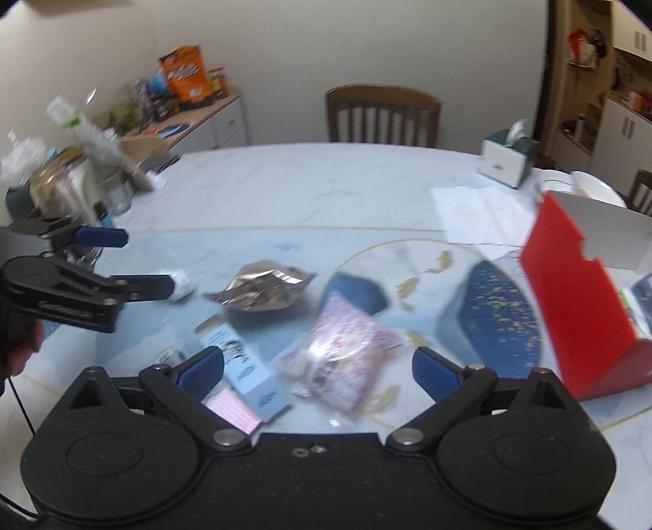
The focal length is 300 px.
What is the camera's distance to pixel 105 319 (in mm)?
139

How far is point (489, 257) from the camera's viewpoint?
34.5cm

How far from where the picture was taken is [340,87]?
100.0 cm

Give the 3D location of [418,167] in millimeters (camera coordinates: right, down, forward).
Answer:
(185, -209, 521)

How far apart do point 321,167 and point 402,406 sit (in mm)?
437

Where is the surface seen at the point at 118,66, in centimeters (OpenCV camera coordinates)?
(-70.3, -74.2, 68.2)

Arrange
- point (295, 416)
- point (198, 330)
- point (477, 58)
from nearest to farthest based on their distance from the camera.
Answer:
point (295, 416)
point (198, 330)
point (477, 58)

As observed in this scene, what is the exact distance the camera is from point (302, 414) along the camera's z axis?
0.232m

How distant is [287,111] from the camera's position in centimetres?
112.8

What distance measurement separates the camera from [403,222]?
40.3cm

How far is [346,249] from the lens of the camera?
0.371 meters

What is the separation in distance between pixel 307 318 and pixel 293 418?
0.104m

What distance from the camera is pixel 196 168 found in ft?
1.910

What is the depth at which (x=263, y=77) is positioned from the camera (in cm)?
101.9

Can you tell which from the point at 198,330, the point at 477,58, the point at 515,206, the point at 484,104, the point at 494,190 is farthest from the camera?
the point at 484,104

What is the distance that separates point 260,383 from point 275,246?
7.95 inches

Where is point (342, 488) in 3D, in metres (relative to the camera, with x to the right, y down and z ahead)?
(0.004, 0.035, 0.042)

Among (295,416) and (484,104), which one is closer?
(295,416)

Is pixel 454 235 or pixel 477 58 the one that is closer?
pixel 454 235

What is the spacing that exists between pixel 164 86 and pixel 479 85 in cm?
125.3

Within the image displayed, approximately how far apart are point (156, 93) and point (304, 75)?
1.959 feet

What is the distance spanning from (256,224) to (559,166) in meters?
3.083

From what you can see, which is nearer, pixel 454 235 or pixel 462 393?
pixel 462 393
